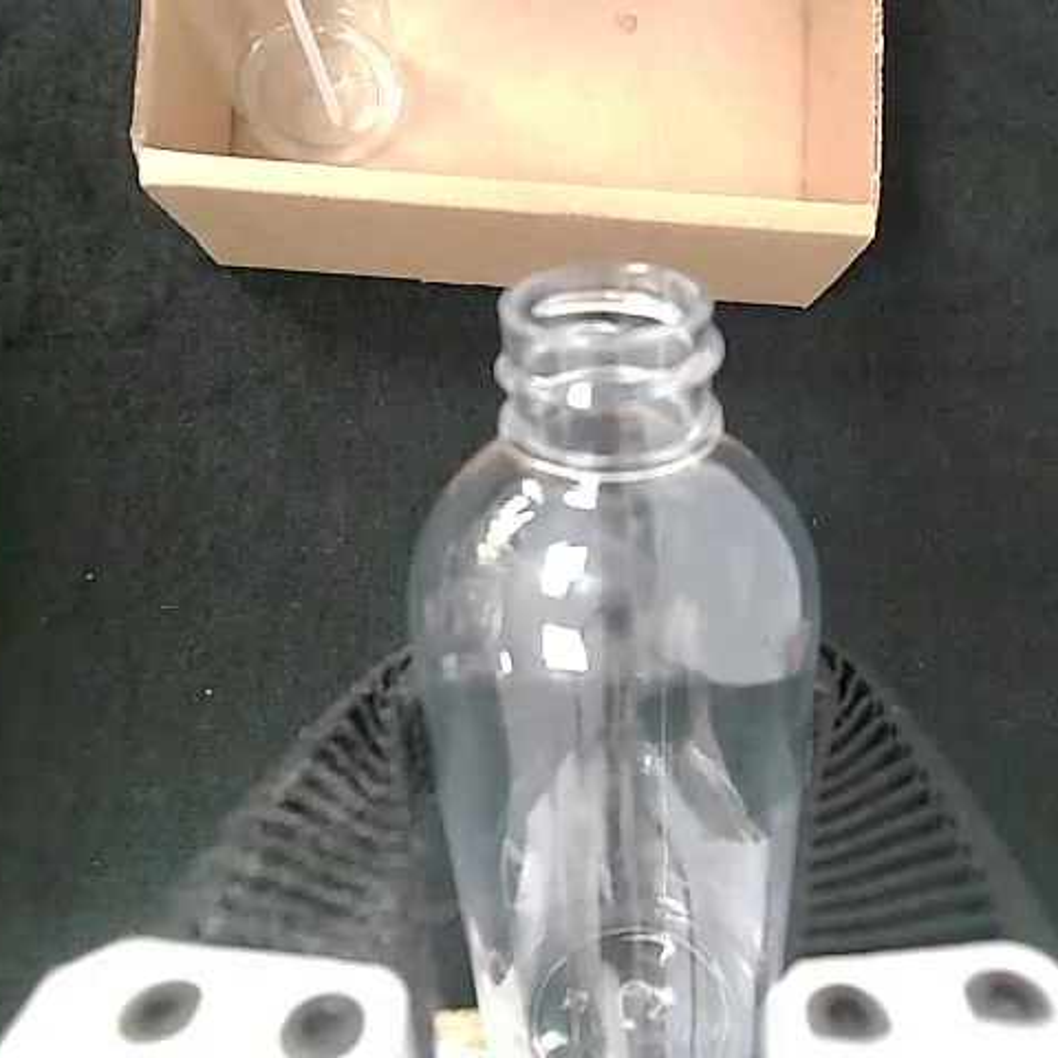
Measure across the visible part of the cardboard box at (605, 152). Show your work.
Physical size: about 15.1 cm
Edges: (135, 152), (878, 152)
Size in the image = 878 - 135 = 743 px
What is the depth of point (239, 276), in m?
0.244
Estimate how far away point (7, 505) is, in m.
0.237
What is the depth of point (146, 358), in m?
0.240
